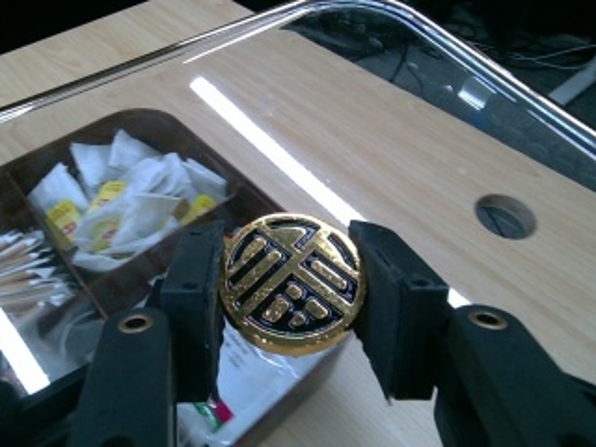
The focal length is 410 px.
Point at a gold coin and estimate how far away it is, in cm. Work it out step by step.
Location: (293, 285)
Opposite edges: (292, 215), (292, 354)
Size in pixels = 354 - 215 = 139 px
True size ≈ 3.2 cm
Depth = focal length · true size / size in pixels = 410 · 3.2 / 139 = 9.4 cm
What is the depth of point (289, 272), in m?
0.089
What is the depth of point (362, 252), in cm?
9.0
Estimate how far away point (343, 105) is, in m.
0.436
